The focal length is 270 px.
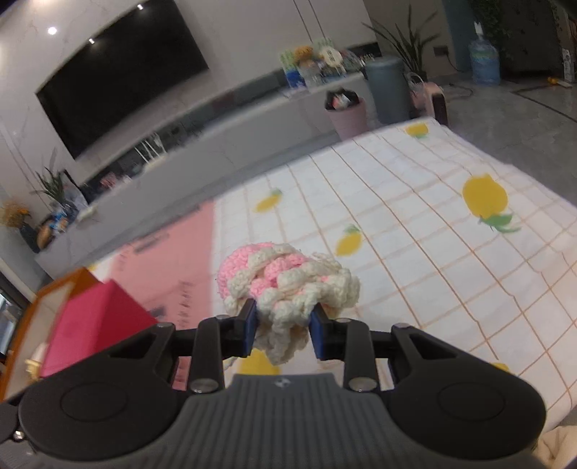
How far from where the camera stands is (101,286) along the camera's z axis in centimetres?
23.8

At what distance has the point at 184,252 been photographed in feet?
1.46

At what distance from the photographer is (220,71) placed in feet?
4.84

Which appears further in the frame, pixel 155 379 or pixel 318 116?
pixel 318 116

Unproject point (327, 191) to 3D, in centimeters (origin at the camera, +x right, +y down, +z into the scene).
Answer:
(6.7, -7.9, 41.4)

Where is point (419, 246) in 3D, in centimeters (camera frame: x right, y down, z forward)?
(15.0, 0.5, 27.5)

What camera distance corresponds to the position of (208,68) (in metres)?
1.38

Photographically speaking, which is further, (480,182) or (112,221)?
(112,221)

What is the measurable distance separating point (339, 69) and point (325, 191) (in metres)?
1.51

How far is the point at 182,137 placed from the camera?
168.8 cm

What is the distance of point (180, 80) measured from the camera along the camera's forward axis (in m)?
1.39

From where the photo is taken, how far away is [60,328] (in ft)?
0.70

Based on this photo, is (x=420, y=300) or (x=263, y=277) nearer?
(x=263, y=277)

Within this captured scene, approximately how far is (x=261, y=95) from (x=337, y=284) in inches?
71.75

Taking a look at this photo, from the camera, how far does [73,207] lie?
168.3 cm

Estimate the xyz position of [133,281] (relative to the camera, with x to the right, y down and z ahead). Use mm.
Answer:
(-277, 74, 440)

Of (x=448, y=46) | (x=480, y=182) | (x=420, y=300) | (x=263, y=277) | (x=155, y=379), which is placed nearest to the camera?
(x=155, y=379)

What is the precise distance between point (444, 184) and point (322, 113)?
1400 millimetres

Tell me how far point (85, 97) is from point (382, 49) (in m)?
2.12

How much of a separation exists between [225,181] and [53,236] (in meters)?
1.66

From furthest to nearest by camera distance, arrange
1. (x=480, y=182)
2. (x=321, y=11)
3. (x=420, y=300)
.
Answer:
(x=321, y=11) > (x=480, y=182) > (x=420, y=300)

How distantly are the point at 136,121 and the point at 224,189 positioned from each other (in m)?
0.84

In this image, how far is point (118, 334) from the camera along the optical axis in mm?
216
